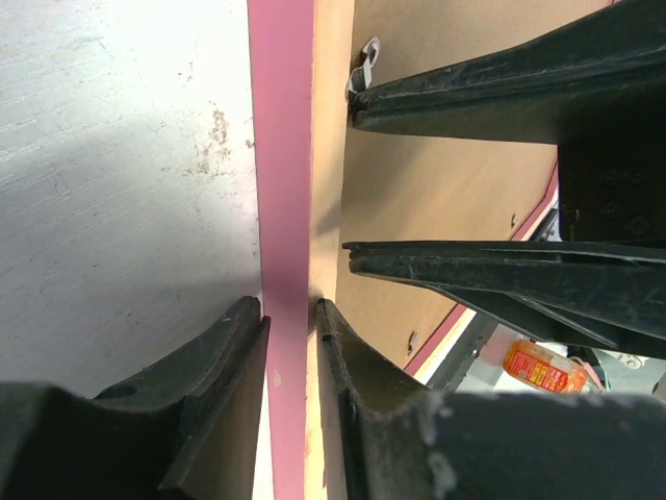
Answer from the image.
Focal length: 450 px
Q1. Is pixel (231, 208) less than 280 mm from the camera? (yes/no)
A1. Yes

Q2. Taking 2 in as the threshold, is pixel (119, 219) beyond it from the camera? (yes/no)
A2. Yes

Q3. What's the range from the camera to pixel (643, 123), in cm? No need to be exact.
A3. Around 13 cm

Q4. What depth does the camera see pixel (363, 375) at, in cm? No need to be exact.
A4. Around 8 cm

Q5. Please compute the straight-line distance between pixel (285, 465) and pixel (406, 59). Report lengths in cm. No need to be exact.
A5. Around 17 cm

